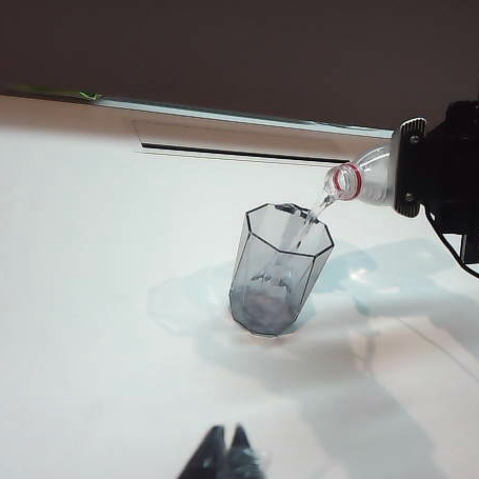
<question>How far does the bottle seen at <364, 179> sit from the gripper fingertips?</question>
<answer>36.2 cm</answer>
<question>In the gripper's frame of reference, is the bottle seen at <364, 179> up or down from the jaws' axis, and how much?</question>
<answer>down: 7.0 cm</answer>
